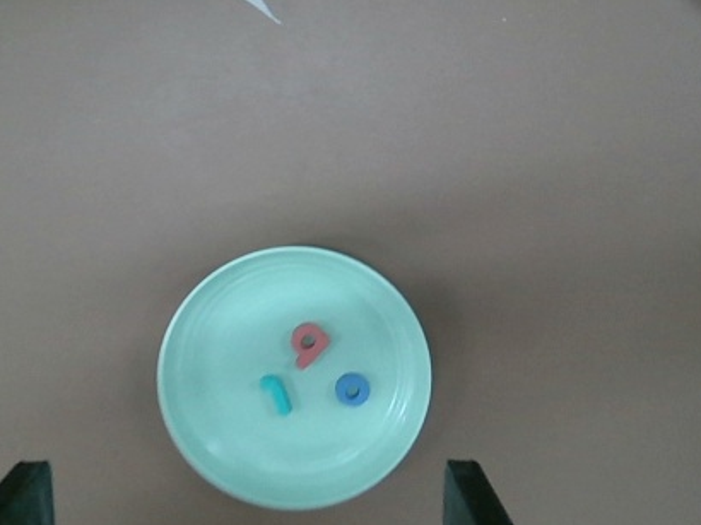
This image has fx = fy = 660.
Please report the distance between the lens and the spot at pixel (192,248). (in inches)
19.1

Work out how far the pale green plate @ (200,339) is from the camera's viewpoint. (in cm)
48.6

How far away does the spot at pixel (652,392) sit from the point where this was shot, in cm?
53.5

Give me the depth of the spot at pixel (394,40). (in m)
0.471

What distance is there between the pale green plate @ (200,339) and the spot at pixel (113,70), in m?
0.205

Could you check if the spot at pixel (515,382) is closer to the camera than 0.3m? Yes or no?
no

